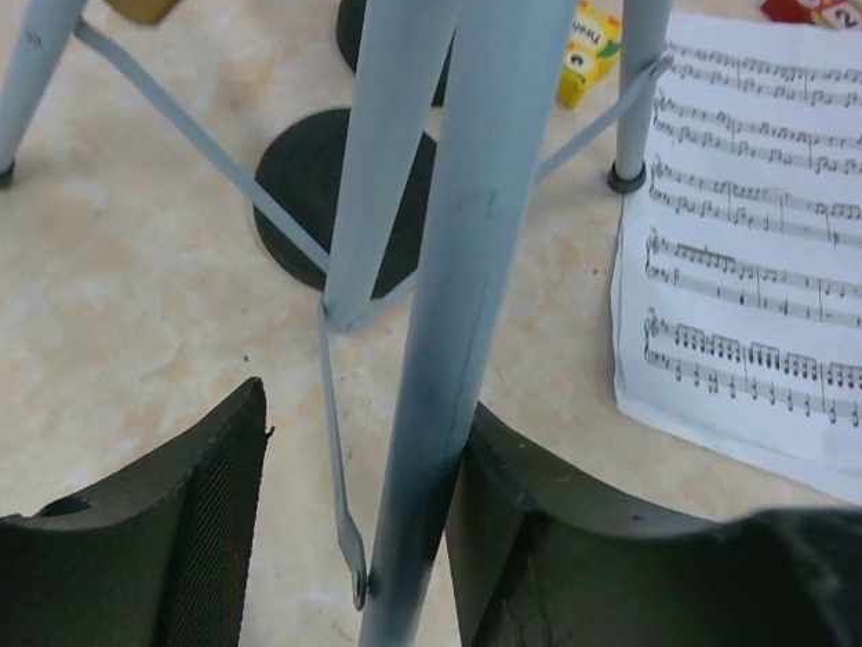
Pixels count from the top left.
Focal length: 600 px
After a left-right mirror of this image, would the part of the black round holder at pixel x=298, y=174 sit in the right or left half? right
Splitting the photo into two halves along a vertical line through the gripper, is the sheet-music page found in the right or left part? right
